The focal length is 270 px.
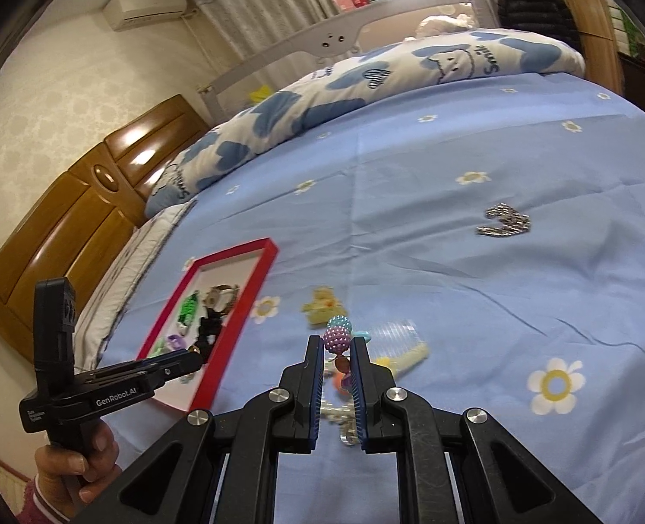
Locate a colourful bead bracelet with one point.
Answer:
[337, 339]

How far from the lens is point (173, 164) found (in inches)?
41.97

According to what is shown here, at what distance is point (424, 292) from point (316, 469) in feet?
0.615

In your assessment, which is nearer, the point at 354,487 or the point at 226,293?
the point at 354,487

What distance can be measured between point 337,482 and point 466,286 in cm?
20.4

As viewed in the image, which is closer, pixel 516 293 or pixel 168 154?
pixel 516 293

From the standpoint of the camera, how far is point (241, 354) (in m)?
0.297

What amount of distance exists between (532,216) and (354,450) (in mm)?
305

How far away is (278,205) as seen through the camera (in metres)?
0.542

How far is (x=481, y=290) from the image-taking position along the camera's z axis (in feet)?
0.698

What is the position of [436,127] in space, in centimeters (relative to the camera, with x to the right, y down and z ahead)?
(24.3, -29.7, 48.9)

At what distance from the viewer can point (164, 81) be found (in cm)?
133.7

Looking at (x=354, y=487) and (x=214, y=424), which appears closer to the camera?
(x=214, y=424)

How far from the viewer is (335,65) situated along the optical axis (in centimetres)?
87.6

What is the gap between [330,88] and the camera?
0.771m

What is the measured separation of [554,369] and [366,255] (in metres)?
0.242

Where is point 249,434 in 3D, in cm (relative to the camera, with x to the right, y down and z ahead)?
(-1.9, 4.4, 5.6)

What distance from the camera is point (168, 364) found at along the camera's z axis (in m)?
0.191
